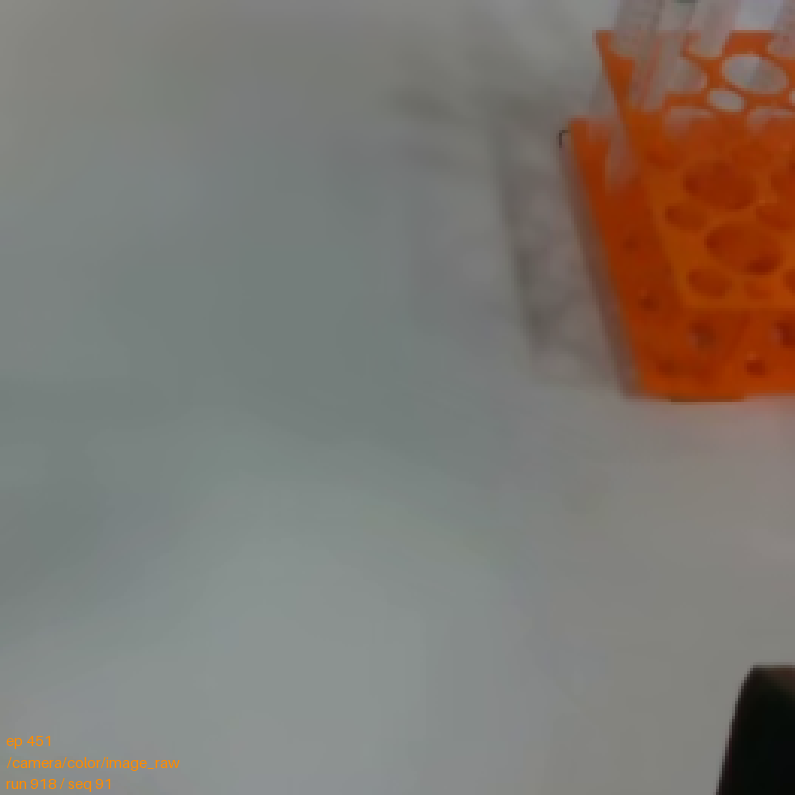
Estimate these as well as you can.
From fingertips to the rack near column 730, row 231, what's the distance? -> ~34.4 cm
